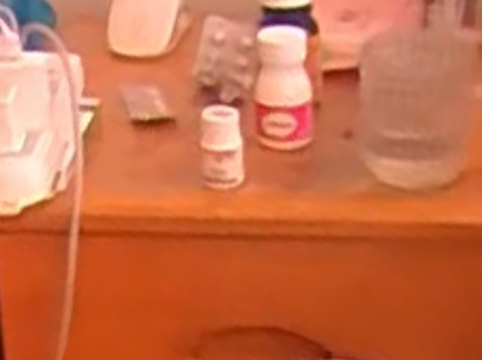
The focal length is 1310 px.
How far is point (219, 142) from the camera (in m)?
0.881
